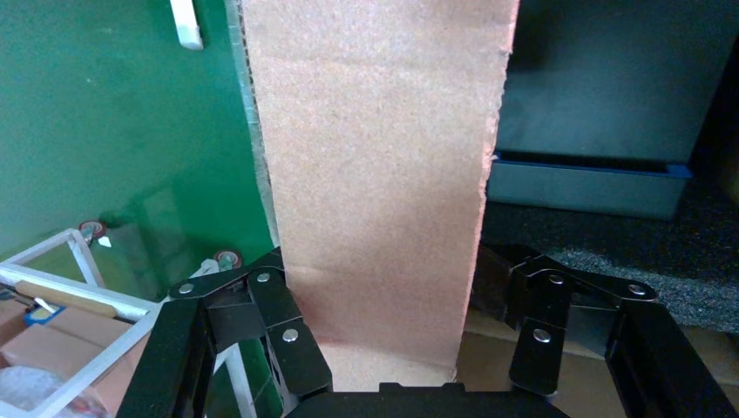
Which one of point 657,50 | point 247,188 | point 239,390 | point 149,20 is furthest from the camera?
point 239,390

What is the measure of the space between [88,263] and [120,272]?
15.3cm

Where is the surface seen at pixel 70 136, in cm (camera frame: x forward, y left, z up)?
(101.9, 81.5, 21.0)

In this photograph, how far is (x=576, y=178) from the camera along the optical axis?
0.295 m

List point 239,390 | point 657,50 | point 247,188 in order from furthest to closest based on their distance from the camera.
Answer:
point 239,390, point 247,188, point 657,50

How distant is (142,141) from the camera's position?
0.937 m

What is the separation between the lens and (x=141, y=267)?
1.309 meters

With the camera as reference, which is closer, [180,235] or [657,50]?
[657,50]

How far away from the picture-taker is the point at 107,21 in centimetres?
76.1

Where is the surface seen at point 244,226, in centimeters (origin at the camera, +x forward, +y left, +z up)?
(99.8, 33.2, -3.5)

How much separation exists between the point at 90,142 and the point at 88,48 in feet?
0.933

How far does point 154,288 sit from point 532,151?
1422mm

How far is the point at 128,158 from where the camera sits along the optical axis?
3.261ft

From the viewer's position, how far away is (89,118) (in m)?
0.955

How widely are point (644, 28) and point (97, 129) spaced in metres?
1.141

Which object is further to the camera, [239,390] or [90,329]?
[239,390]

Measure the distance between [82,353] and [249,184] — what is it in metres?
0.536

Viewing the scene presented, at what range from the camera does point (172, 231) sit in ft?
3.672

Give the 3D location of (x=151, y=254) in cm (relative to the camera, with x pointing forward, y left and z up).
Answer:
(123.6, 71.9, -13.5)

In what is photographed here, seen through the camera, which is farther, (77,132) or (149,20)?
(77,132)

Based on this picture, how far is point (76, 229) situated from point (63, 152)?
26.2 centimetres

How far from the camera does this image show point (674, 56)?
254mm

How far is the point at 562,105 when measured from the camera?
29.1cm
